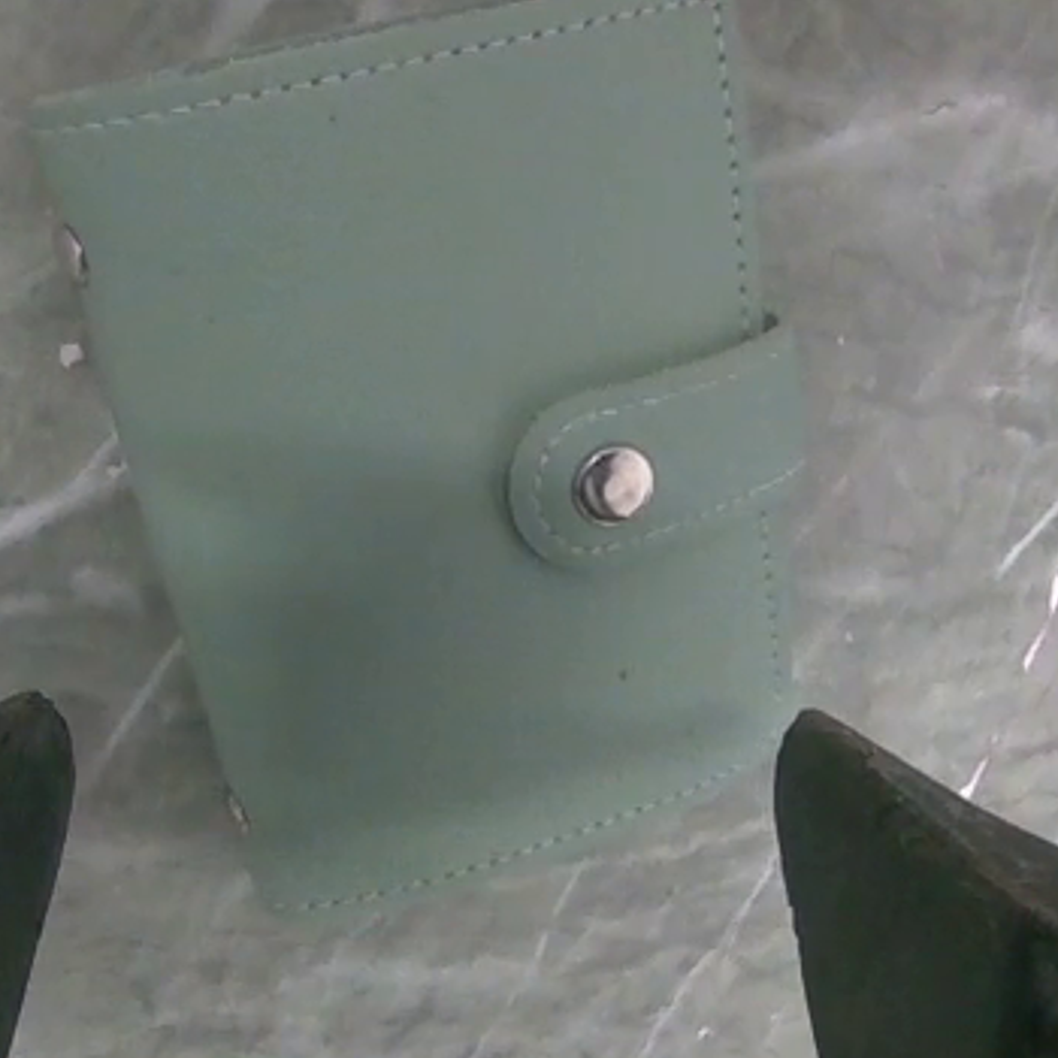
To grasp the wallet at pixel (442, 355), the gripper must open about 8.1 cm.
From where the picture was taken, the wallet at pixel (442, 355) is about 14.7 cm away.
